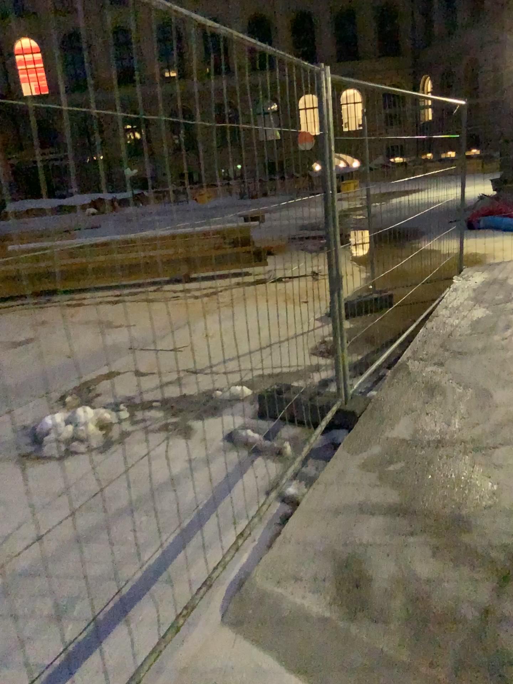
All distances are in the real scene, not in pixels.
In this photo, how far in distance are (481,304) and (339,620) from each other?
3.51 m

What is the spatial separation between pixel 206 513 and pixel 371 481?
0.89 meters

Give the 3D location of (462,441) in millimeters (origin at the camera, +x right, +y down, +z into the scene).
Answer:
(1037, 533, 2848)

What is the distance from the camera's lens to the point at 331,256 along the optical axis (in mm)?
2326

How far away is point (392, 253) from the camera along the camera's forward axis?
13.3 feet

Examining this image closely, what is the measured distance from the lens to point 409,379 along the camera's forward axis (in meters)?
3.68

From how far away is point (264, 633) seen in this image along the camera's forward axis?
1.87 metres

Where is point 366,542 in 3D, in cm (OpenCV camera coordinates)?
(43, 81, 223)

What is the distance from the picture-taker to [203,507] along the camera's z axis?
2113 millimetres

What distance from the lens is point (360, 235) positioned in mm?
3357

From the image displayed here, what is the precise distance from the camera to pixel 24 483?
2172mm

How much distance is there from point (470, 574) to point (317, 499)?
73 centimetres

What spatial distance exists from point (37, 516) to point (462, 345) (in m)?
2.96

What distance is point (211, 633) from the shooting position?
6.28 feet

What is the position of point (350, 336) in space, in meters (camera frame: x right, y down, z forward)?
(0.57, 0.01, 3.41)

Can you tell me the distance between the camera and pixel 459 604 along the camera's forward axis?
6.14 ft

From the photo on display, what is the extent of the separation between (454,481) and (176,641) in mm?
1386
